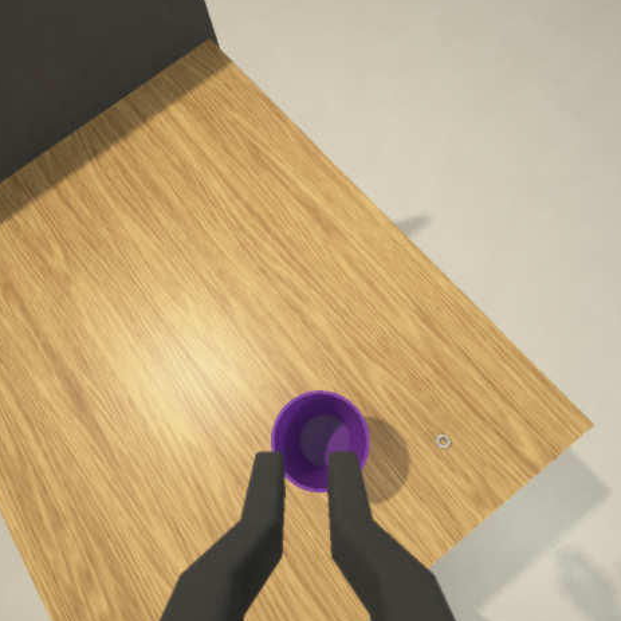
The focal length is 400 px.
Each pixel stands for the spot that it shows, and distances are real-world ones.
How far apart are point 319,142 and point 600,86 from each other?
38.16 inches

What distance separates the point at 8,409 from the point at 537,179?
4.955 feet

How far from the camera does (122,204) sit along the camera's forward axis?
0.546m

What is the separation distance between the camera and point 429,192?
136.5 centimetres

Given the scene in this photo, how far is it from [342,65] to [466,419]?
1545mm

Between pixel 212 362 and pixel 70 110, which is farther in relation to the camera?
pixel 70 110

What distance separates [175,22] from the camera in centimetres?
57.8

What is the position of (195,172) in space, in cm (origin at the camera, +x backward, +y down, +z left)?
(-55.2, -18.6, 15.7)

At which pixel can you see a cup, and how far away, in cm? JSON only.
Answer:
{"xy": [318, 436], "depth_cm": 42.4}

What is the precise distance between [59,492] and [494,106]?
1646 mm

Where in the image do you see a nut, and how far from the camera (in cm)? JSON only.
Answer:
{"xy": [445, 440], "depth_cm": 41.5}

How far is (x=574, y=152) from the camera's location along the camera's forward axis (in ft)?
4.481

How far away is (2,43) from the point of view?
18.52 inches

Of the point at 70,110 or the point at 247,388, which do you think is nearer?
the point at 247,388

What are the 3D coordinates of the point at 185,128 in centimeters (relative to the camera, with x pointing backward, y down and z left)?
(-57.8, -25.5, 17.6)

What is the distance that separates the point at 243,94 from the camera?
1.927ft

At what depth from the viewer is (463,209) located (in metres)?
1.334

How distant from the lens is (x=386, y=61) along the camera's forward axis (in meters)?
1.556
